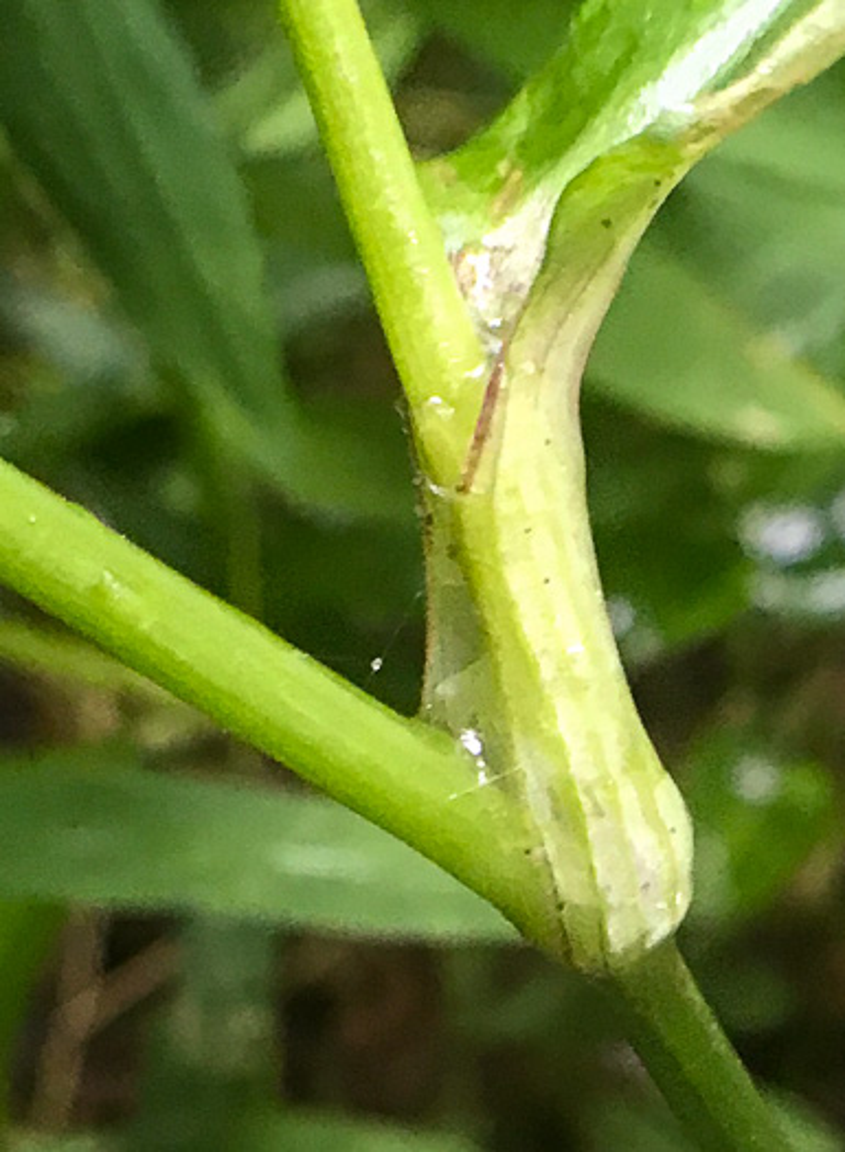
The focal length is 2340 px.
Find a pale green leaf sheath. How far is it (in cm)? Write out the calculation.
Position in the image: (562, 608)
Endpoints: (569, 194), (589, 964)
Size in pixels = √((589 − 569)² + (964 − 194)²) = 770 px
Physical size ≈ 1.6 cm
Distance = focal length × physical size ÷ size in pixels = 2340 × 1.6 ÷ 770 = 4.9 cm
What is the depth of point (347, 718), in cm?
4.7
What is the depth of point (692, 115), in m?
0.047
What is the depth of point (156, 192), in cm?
7.1
